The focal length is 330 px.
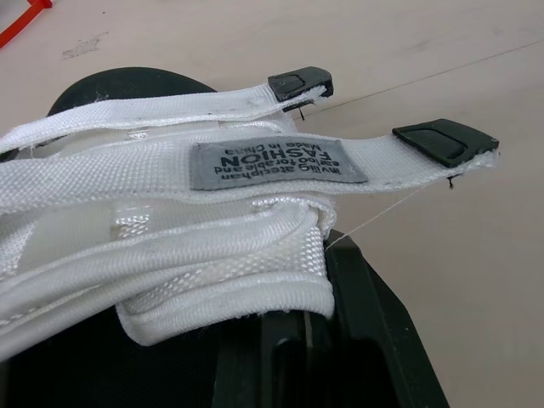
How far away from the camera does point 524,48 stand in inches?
7.84

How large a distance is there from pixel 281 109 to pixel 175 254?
0.069 metres

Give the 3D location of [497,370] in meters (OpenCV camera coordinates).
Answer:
(0.069, 0.051, 0.101)

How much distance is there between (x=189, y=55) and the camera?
248mm

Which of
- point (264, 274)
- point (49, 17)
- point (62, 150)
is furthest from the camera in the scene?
point (49, 17)

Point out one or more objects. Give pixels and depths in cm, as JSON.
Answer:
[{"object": "white straps", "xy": [254, 170], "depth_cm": 7.3}]

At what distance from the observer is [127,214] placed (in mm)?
69

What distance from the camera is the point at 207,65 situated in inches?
9.30

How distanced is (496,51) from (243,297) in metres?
0.231

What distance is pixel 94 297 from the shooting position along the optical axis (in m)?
0.060

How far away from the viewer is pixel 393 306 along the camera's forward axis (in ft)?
0.201

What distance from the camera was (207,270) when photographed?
62 mm

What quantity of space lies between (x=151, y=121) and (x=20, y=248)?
0.048 m

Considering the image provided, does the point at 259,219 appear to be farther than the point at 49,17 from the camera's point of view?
No

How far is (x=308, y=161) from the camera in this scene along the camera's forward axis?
3.01 inches

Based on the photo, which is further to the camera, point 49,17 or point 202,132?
point 49,17

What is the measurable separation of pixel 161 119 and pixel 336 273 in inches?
2.62

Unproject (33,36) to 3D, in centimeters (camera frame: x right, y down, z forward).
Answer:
(-22.5, -15.9, 31.0)
